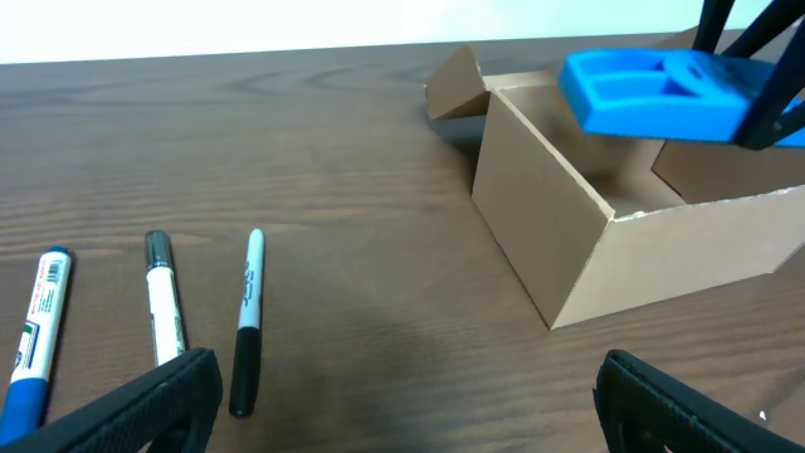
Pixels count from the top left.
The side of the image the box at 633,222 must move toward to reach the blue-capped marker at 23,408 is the left.
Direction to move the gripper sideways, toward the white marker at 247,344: left.
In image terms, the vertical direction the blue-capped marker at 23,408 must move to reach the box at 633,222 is up.
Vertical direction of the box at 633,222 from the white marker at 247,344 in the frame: up
